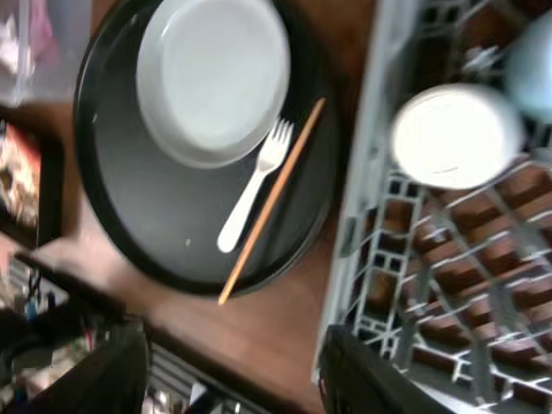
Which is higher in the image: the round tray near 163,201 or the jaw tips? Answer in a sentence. In the image, the round tray near 163,201 appears higher than the jaw tips.
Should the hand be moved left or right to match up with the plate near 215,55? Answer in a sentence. Relative to the end effector, the plate near 215,55 falls on the left.
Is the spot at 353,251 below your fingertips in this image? No.
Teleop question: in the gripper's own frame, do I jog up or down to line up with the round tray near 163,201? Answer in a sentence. In the gripper frame, the vertical direction toward the round tray near 163,201 is down.
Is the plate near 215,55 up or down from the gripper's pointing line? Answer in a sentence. For pointing at the plate near 215,55, the required vertical shift in the gripper's frame is up.
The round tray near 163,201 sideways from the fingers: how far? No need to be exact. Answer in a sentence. Compared with the fingertips, the round tray near 163,201 sits off to the side by 9cm left.
